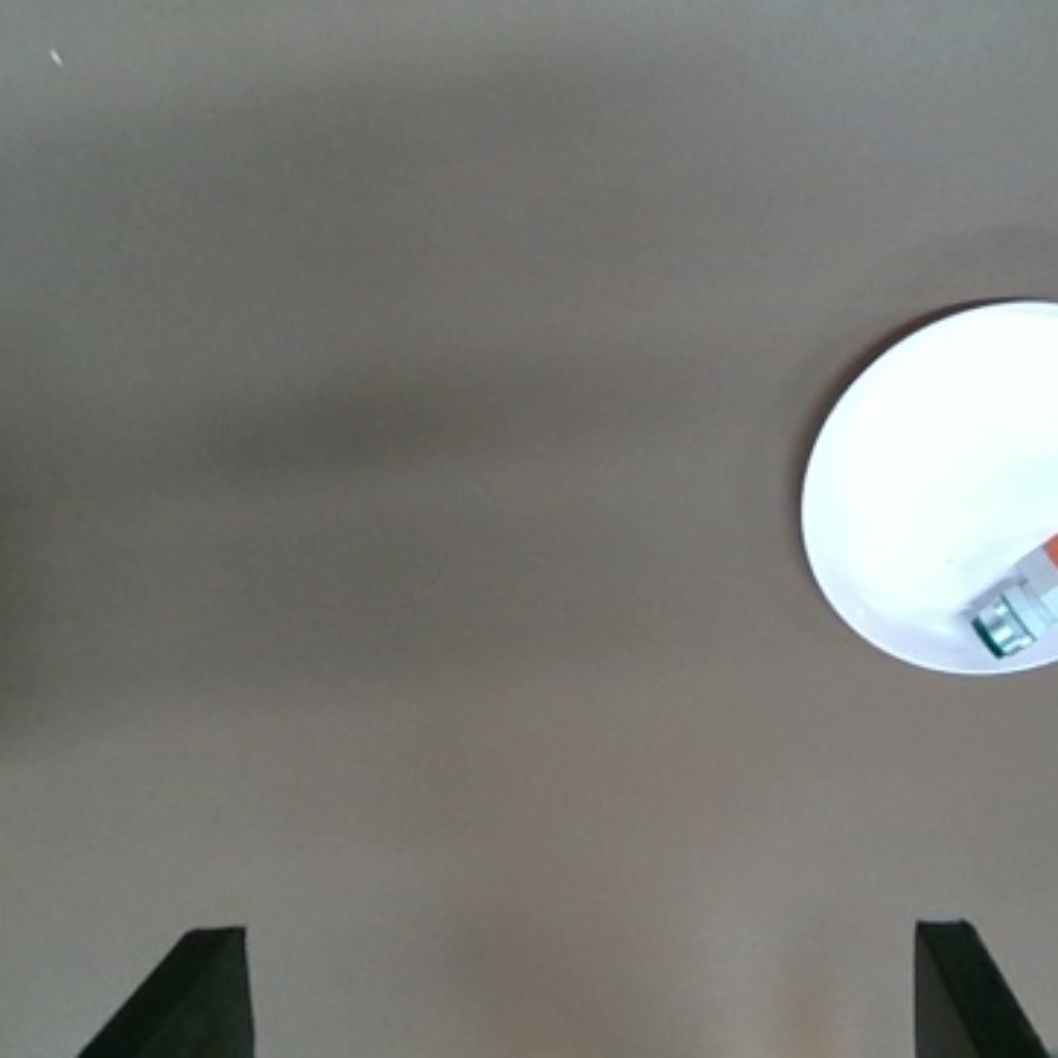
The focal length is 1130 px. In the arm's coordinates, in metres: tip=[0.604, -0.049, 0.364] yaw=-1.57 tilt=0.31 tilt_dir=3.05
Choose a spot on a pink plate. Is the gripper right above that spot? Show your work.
Pink plate: pixel (969, 429)
Going straight down, the gripper lands at: (644, 328)
Error right in the image ≈ 0.148 m
Error up in the image ≈ -0.048 m
Image right, in the arm's axes = (cos(yaw), sin(yaw)) = (cos(-1.57), sin(-1.57)) = (0.001, -1.000)
Image up, in the arm's axes = (-sin(yaw), cos(yaw)) = (1.000, 0.001)
Move = error right × image right + error up × image up = 0.148 × (0.001, -1.000) + (-0.048) × (1.000, 0.001) = (-0.048, -0.148) m
Goal = tip + move = (0.604, -0.049) + (-0.048, -0.148) = (0.556, -0.197) m
Distance to move = √((-0.048)² + (-0.148)²) = 0.156 m
Lined up (within 0.02 m)? 0.156 ≥ 0.02, so no
